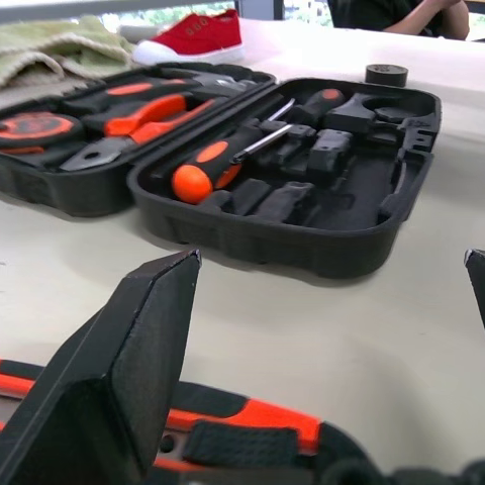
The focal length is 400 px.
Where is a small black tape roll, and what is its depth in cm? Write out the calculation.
Location: (388, 75)
Opposite edges: (365, 72), (406, 77)
Size in the image = √((406 - 365)² + (77 - 72)²) = 41 px
True size ≈ 4.6 cm
Distance from the camera = focal length × true size / size in the image = 400 × 4.6 / 41 = 44.9 cm
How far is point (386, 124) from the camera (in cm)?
29.8
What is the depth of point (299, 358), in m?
0.14
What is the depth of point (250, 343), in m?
0.15
